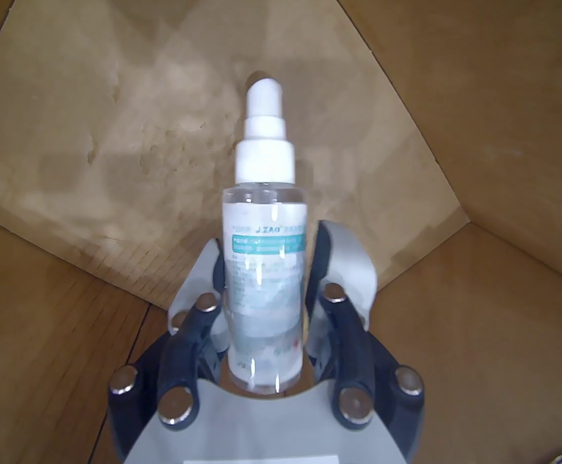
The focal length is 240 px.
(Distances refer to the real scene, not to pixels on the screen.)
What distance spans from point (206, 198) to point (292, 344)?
0.10 m

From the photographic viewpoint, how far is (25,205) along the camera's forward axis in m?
0.13

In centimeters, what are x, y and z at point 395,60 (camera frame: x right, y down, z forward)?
(5.6, -8.3, 11.2)

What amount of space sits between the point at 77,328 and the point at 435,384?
0.22 meters

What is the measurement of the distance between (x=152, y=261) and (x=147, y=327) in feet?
0.16

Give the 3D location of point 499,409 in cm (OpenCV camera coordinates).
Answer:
(11.9, 9.7, 12.4)

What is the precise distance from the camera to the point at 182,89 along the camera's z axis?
0.391 feet

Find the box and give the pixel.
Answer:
[140,141]

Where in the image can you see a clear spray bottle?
[265,276]

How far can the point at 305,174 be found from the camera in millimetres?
152

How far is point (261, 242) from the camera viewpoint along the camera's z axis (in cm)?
10.4

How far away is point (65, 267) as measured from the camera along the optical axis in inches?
6.07

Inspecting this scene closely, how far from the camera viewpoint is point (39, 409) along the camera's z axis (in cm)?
10.2

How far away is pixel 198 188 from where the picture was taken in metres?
0.15

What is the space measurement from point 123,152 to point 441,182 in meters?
0.20

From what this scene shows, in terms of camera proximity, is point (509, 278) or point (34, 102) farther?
point (509, 278)

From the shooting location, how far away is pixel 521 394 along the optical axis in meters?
0.12

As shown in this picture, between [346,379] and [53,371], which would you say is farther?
[53,371]

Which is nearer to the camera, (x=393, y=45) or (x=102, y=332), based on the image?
(x=393, y=45)
